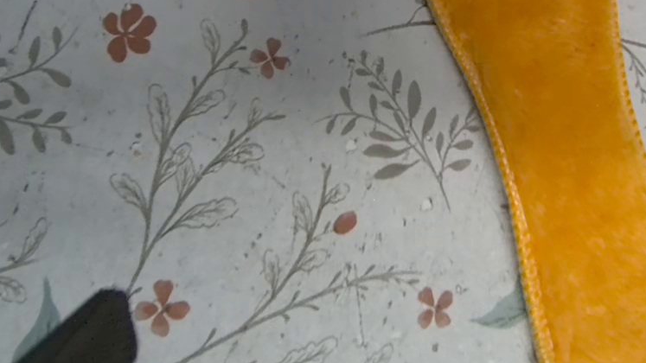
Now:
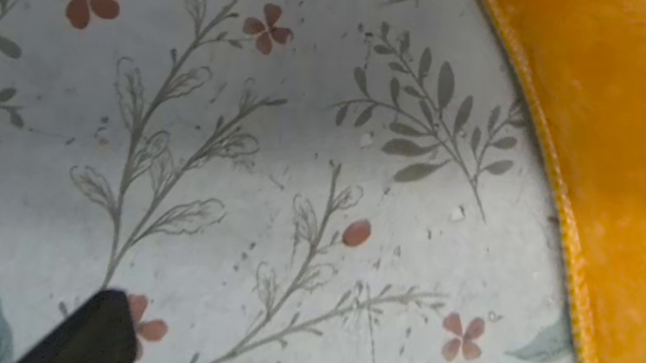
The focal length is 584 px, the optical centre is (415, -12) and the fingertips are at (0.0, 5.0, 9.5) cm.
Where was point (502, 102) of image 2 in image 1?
[460, 112]
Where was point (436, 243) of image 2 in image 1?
[410, 229]
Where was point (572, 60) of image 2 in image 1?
[512, 74]
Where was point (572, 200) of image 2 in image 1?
[518, 186]
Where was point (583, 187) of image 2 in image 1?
[526, 174]
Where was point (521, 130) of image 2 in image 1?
[476, 133]
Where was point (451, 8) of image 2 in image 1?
[417, 37]
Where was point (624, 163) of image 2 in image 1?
[558, 154]
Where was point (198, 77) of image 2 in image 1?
[214, 98]
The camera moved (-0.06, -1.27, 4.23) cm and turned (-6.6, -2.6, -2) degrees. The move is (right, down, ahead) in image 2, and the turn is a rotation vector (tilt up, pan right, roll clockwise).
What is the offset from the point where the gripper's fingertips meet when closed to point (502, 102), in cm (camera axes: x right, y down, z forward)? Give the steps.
In image 1: (460, 112)
Lens distortion: small
Corrected for the turn = (460, 112) rotated by (6.6, 2.6, 2) degrees = (483, 45)
Parallax in y = 45 - 102 = -57 px
Pixels from centre = 45 - (-12) = 57 px
Depth = (focal length * move down - pixels from centre * move ahead) / parallax = (584 * (-1.27) - 57 * 4.23) / (-57) = (-741.68 - 241.11) / (-57) = -982.79 / (-57) = 17.2 cm
Right of the camera ≈ 2.6 cm
Down from the camera ≈ 3.1 cm
From the fingertips = (right, down, depth) - fingertips = (2.6, 3.1, 17.2) - (0.0, 5.0, 9.5) = (2.6, -1.9, 7.7) cm
Between the fingers? no
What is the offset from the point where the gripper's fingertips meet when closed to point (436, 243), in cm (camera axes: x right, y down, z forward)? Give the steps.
In image 1: (410, 229)
Lens distortion: small
Corrected for the turn = (410, 229) rotated by (6.6, 2.6, 2) degrees = (429, 154)
Parallax in y = 154 - 243 = -89 px
Pixels from centre = 154 - (-12) = 166 px
Depth = (focal length * move down - pixels from centre * move ahead) / parallax = (584 * (-1.27) - 166 * 4.23) / (-89) = (-741.68 - 702.18) / (-89) = -1443.86 / (-89) = 16.2 cm
Right of the camera ≈ 0.6 cm
Down from the camera ≈ 6.6 cm
From the fingertips = (right, down, depth) - fingertips = (0.6, 6.6, 16.2) - (0.0, 5.0, 9.5) = (0.6, 1.6, 6.7) cm
Between the fingers? no
